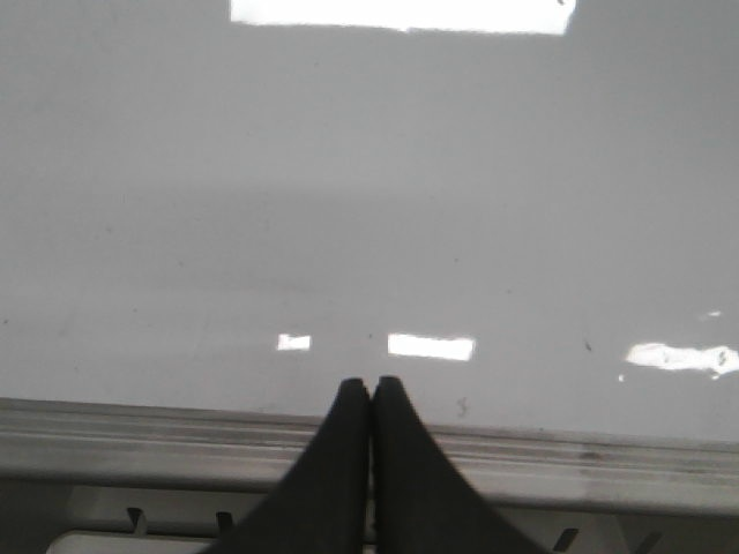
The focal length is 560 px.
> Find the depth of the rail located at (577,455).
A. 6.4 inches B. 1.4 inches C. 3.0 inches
A
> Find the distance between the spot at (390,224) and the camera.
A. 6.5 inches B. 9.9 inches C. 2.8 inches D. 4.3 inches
A
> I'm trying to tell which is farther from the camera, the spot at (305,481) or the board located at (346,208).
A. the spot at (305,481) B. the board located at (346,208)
B
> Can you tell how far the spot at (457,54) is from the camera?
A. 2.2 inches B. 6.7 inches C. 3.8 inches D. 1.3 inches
B
